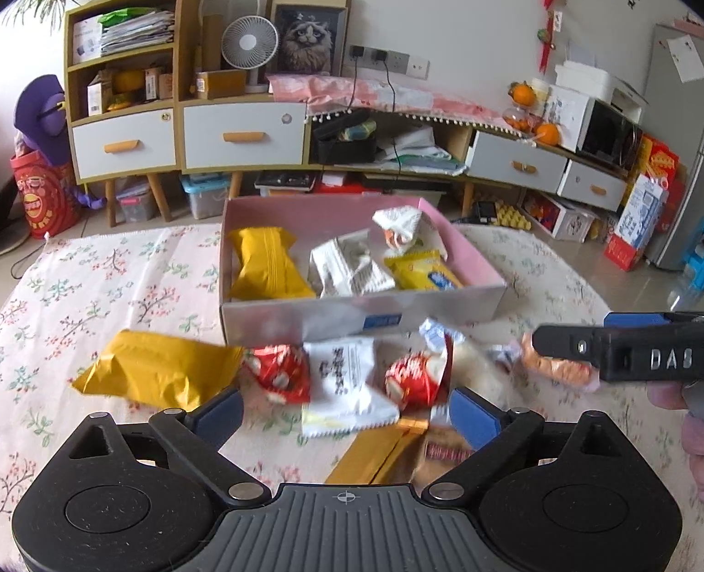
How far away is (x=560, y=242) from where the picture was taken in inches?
53.78

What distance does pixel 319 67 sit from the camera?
41.20 inches

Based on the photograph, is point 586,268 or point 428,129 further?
point 586,268

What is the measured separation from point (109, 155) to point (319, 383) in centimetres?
105.9

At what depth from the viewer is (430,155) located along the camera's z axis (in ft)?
3.537

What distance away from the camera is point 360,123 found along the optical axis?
3.130ft

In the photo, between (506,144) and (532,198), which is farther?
(532,198)

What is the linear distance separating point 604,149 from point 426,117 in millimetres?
900

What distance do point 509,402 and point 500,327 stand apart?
12.1 cm

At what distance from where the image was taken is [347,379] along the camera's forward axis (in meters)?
0.227

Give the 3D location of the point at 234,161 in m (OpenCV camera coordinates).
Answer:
(-0.357, -0.385, 0.958)

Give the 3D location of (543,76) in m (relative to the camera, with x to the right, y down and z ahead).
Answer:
(0.863, -0.968, 1.155)

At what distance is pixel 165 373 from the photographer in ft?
0.616

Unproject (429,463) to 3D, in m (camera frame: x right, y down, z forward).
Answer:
(0.046, 0.103, 0.178)

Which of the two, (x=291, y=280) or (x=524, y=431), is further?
(x=291, y=280)

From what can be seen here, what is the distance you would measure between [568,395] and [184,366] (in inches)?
12.36

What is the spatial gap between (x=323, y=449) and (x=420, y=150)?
107.5 centimetres

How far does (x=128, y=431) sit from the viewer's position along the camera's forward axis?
2.95 inches

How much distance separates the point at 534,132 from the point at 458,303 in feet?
4.313

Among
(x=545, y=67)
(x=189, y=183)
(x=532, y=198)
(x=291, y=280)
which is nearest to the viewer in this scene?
(x=291, y=280)

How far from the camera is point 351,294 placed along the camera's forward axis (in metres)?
0.253

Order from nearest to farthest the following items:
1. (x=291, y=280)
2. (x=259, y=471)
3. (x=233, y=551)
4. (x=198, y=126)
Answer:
(x=233, y=551)
(x=259, y=471)
(x=291, y=280)
(x=198, y=126)

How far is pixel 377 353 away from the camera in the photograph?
0.270m
